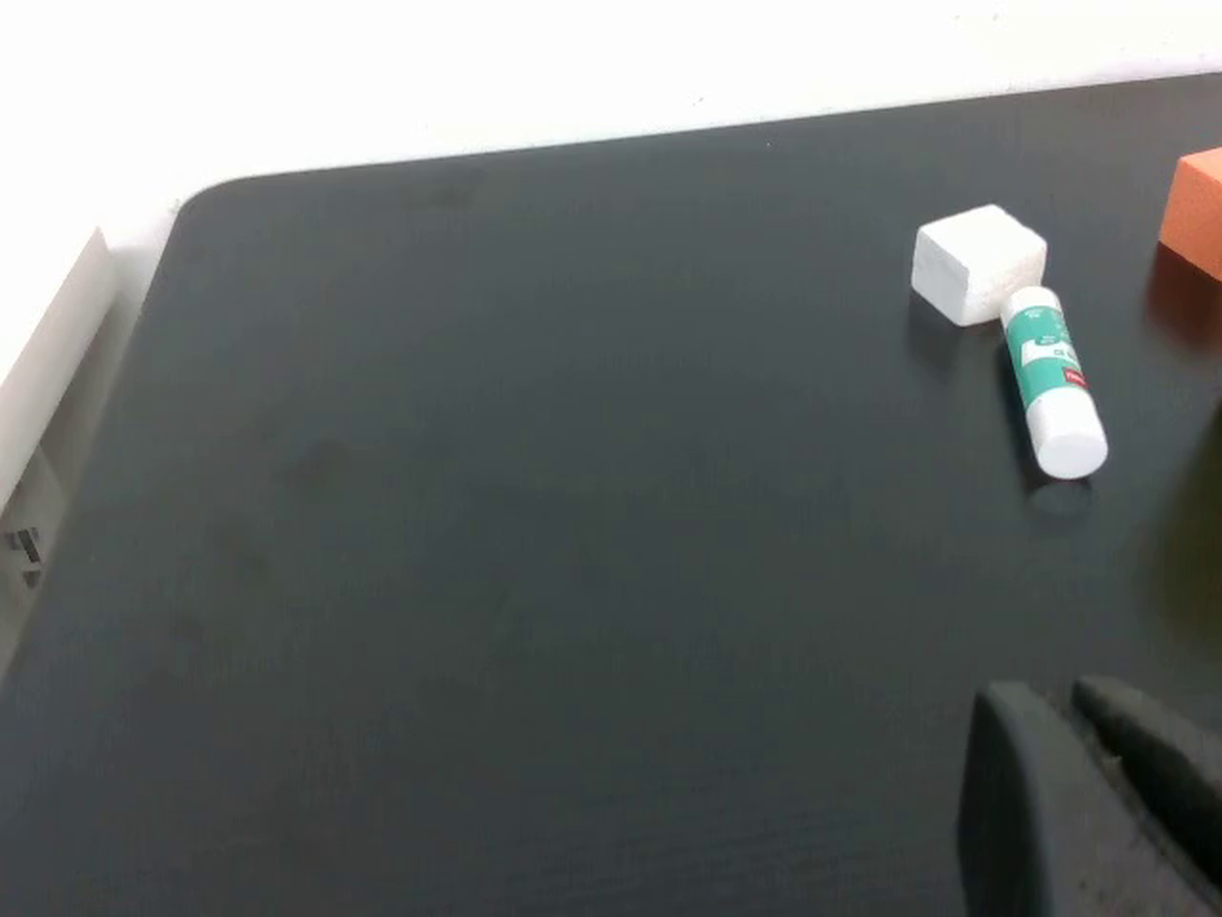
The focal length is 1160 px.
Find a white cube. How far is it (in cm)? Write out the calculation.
Position in the image: (978, 256)
Edges: (932, 303), (1016, 220)
Apparent span = sqrt((1016 - 932)^2 + (303 - 220)^2) = 118 px
True span: about 4.3 cm
Depth = focal length * true span / apparent span = 1160 * 4.3 / 118 = 42.3 cm
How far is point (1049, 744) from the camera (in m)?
0.097
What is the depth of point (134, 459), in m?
0.404
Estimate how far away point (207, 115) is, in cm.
57.0
